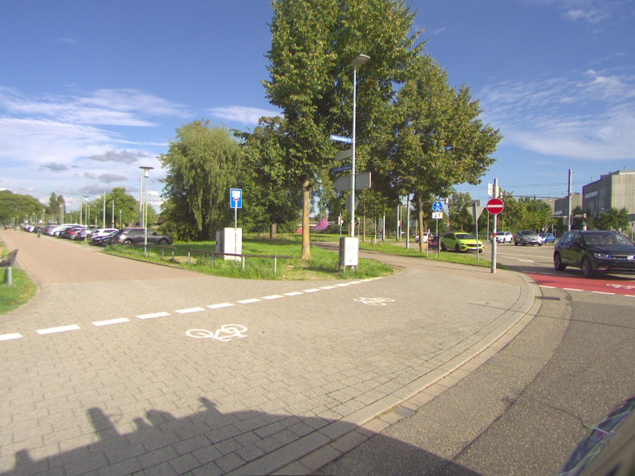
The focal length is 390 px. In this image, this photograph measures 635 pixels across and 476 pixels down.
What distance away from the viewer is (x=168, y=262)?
1718 cm

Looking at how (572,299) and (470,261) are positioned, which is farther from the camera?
(470,261)

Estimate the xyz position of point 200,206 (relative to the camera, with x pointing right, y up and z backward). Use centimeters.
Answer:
(-1076, 274, -3542)

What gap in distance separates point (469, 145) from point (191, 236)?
2669cm

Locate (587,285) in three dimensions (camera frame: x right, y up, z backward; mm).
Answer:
(7822, -1342, -12127)

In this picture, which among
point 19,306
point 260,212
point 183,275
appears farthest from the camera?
point 260,212

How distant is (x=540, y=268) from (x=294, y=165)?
11385 mm

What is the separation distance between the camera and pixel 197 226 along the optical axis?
37.7m

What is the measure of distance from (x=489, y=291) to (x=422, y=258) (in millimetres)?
12057

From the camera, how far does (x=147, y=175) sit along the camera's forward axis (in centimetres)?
2093

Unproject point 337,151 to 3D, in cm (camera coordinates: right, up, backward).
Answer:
(81, 339, -1616)

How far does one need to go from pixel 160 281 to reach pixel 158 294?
103 inches

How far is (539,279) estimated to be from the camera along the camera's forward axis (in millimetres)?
13553

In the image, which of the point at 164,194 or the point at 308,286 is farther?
the point at 164,194

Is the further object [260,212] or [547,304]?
[260,212]

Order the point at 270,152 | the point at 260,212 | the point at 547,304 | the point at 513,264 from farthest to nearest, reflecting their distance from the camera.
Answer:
the point at 260,212, the point at 513,264, the point at 270,152, the point at 547,304

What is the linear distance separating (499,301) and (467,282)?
10.2 ft

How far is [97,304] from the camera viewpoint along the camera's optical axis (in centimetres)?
713

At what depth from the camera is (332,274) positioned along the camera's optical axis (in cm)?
1310

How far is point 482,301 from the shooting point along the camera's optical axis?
8890 millimetres

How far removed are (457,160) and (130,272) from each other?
1877 cm

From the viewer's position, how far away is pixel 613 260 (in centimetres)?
1383

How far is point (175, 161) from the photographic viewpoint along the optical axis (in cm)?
3409
